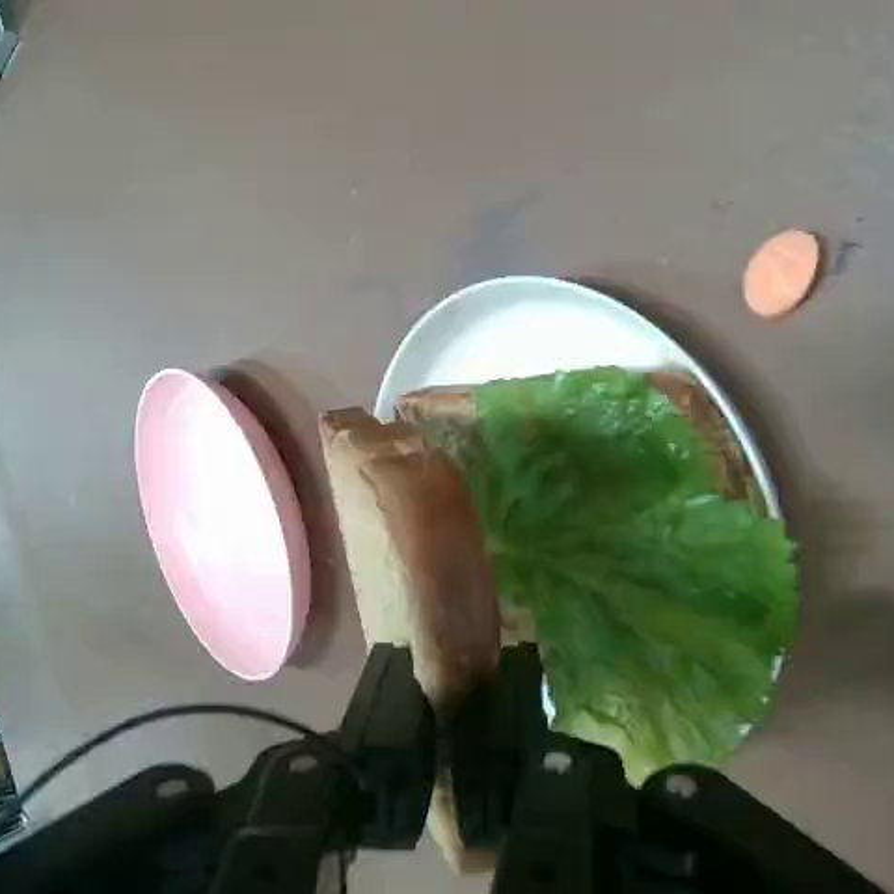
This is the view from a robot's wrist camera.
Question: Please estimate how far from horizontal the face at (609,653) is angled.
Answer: 15 degrees

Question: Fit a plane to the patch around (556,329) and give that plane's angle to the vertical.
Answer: 86 degrees

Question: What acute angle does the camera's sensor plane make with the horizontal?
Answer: 50 degrees

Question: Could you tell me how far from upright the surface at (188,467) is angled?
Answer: 75 degrees

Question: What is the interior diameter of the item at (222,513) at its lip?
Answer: 19.0 centimeters

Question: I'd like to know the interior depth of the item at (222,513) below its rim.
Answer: 2.2 centimeters

